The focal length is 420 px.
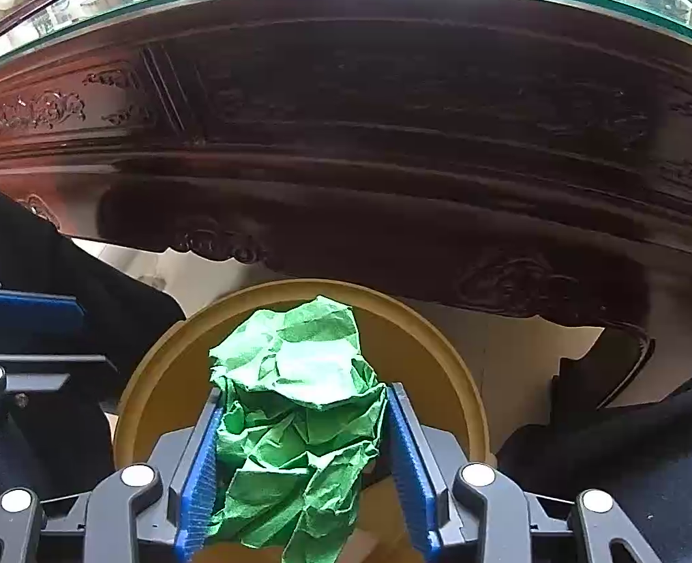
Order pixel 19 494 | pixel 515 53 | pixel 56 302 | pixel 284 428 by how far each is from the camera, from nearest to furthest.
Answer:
pixel 19 494
pixel 284 428
pixel 56 302
pixel 515 53

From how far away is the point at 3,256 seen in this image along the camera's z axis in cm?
23.2

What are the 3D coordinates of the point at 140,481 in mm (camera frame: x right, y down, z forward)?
(-39, 39, 68)

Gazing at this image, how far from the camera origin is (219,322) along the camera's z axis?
0.346m

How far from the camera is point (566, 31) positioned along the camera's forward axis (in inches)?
6.42

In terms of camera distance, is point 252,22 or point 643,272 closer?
point 252,22

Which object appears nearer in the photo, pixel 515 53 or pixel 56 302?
pixel 56 302

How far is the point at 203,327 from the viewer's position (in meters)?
0.342

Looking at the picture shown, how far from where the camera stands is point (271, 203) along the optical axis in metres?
0.328

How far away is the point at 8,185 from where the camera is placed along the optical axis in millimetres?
425

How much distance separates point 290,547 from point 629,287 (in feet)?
0.987

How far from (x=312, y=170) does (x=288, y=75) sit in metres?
0.075

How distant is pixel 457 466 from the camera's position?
82 mm

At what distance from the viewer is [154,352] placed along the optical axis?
1.055 ft

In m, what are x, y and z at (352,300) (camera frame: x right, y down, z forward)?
(0.005, 0.016, 0.348)

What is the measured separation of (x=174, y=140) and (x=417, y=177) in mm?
200

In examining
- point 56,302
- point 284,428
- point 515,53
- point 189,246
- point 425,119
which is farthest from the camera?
point 189,246

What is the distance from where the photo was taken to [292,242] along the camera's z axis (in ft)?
1.142

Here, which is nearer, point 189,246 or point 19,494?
point 19,494

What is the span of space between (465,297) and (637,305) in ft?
0.485

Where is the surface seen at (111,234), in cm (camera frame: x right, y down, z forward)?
(-26.5, -5.6, 42.2)

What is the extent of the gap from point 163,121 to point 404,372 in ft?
0.978

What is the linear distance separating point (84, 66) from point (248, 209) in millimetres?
195
